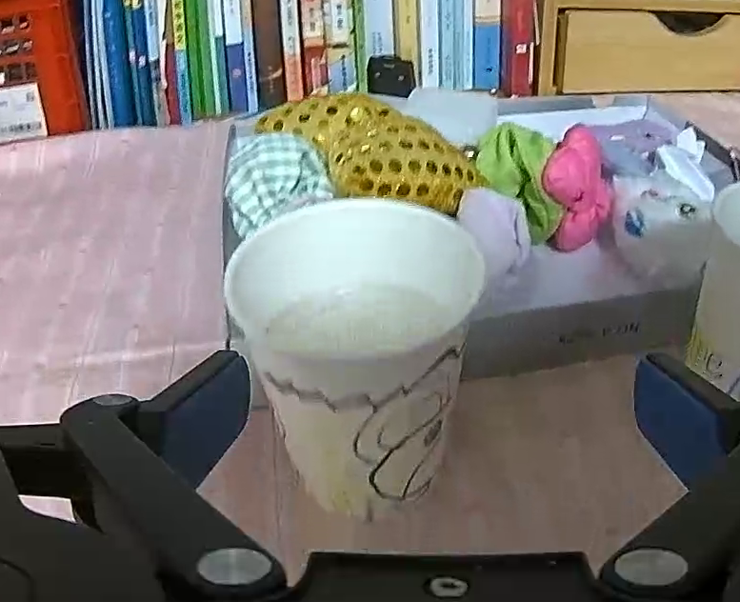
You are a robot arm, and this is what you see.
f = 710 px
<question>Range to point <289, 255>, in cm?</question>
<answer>~22.6 cm</answer>
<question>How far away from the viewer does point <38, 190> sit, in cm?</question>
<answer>~44.3 cm</answer>
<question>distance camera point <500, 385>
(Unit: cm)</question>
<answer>~28.7 cm</answer>
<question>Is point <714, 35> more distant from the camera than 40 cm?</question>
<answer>yes</answer>
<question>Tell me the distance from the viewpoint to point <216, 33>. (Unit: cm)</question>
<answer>~52.0 cm</answer>
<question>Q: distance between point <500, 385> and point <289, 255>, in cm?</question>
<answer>~11.1 cm</answer>
